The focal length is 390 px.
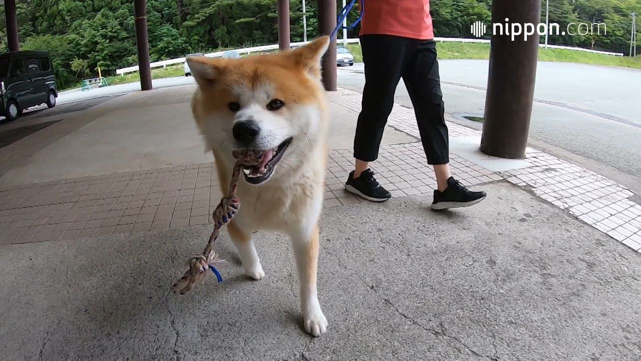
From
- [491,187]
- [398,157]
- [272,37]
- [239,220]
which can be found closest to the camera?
[239,220]

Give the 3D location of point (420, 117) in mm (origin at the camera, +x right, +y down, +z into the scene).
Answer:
(748, -471, 2926)

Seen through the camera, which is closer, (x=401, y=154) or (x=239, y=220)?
(x=239, y=220)

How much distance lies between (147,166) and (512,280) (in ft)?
12.8

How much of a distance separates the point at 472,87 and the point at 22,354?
12157 millimetres

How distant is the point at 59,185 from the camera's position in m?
3.99

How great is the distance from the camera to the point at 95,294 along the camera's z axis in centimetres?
214

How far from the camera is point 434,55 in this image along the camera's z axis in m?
2.88

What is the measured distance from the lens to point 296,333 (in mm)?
1801

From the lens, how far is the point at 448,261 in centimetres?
231

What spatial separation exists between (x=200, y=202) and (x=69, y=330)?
1502mm

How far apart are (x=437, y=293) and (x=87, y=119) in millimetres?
8788

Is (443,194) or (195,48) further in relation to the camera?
(195,48)

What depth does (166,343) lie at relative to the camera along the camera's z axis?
177cm

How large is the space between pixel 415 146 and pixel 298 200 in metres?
3.09

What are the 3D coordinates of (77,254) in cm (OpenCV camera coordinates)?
(-159, 48, 255)

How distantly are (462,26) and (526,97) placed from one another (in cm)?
3929

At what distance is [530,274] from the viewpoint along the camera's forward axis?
7.13 ft

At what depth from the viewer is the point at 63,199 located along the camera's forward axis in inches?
140

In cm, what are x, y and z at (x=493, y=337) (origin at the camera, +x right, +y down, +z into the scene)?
(77, 70, 174)

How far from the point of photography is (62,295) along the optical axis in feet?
7.06

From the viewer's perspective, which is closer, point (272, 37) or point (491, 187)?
point (491, 187)

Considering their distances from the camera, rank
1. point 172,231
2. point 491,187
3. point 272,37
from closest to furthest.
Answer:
point 172,231, point 491,187, point 272,37
